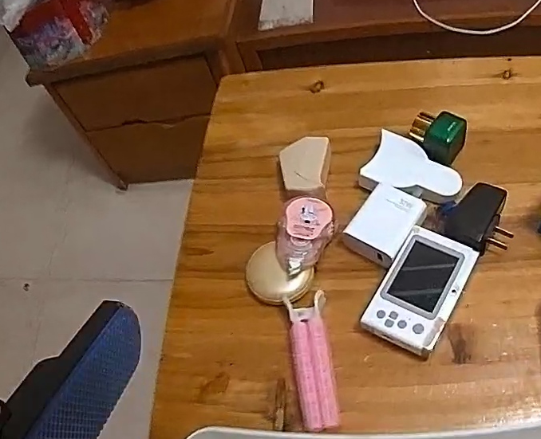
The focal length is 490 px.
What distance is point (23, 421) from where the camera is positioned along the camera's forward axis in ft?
0.24

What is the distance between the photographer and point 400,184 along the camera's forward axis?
1.286 feet

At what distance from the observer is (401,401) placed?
32.4 cm

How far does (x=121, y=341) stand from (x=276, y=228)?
32.0cm

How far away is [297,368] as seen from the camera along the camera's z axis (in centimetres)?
33.8

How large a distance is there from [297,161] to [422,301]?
0.17 meters

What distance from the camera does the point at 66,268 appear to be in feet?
4.24

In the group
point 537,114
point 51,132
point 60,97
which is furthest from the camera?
point 51,132

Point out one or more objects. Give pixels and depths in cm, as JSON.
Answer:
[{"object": "pink bottle", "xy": [304, 231], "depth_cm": 38.1}, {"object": "pink hand grip", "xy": [320, 370], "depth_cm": 32.9}, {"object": "black plug adapter", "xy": [479, 215], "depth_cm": 35.7}, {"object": "green box", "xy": [441, 137], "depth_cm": 38.7}, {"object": "round gold compact", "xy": [280, 275], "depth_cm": 37.9}, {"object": "white power bank", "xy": [384, 227], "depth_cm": 36.8}]

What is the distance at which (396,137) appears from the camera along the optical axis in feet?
1.36

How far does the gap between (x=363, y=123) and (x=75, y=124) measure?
2.994 ft

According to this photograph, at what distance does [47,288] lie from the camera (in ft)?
4.17

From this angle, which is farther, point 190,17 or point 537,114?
point 190,17

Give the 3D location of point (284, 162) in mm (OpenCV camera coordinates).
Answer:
(12, -50, 431)

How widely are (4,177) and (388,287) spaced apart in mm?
1611

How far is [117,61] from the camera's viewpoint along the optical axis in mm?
951

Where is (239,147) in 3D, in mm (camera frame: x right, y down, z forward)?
(-31, -70, 481)

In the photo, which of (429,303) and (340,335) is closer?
(429,303)
